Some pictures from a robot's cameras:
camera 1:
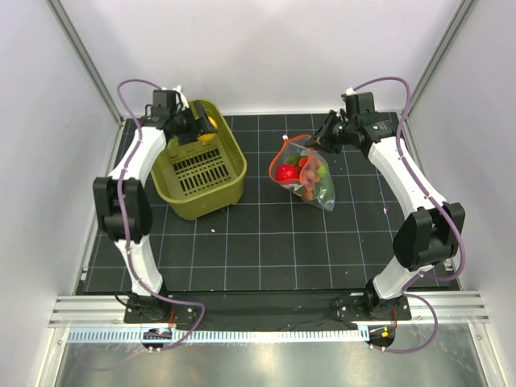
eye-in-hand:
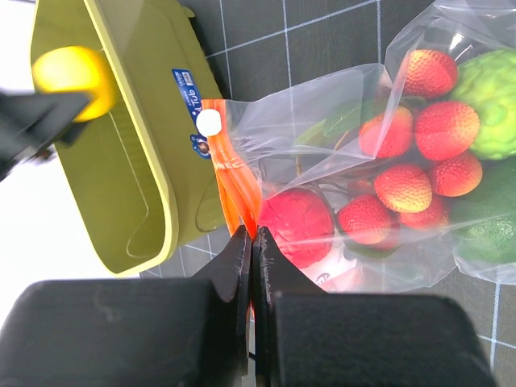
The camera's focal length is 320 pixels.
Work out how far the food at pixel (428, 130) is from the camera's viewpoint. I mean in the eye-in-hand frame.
Approximately 10.5 inches.
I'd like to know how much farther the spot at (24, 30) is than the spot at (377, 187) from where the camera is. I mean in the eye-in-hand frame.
14.5 inches, approximately.
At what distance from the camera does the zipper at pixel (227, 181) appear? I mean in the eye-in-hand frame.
Close to 5.4 inches.
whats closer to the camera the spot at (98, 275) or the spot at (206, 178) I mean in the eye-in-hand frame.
The spot at (206, 178), I think.
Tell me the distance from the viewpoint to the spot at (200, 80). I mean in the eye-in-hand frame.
Its depth is about 15.9 inches.
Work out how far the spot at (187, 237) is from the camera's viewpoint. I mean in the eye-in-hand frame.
Somewhere near 13.8 inches.
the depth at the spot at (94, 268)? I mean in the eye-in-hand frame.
Looks like 31.3 inches.
